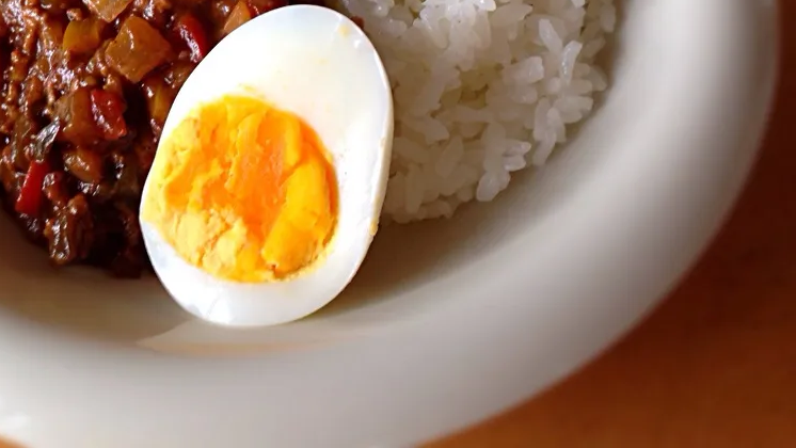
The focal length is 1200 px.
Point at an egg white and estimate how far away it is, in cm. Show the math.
Pixel: (343, 124)
Endpoints: (253, 325), (327, 9)
Apparent span = √((327 - 253)² + (325 - 9)²) = 325 px
Actual span ≈ 5.3 cm
Distance from the camera = focal length × actual span / apparent span = 1200 × 5.3 / 325 = 19.6 cm
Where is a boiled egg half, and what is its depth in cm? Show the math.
Pixel: (272, 169)
Endpoints: (215, 322), (327, 9)
Apparent span = √((327 - 215)² + (322 - 9)²) = 332 px
Actual span ≈ 5.4 cm
Distance from the camera = focal length × actual span / apparent span = 1200 × 5.4 / 332 = 19.5 cm
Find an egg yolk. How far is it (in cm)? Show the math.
Pixel: (243, 192)
Endpoints: (160, 149), (331, 235)
Apparent span = √((331 - 160)² + (235 - 149)²) = 191 px
Actual span ≈ 3.1 cm
Distance from the camera = focal length × actual span / apparent span = 1200 × 3.1 / 191 = 19.5 cm
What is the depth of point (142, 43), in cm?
20.8
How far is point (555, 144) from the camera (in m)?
0.21
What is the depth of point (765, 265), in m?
0.19
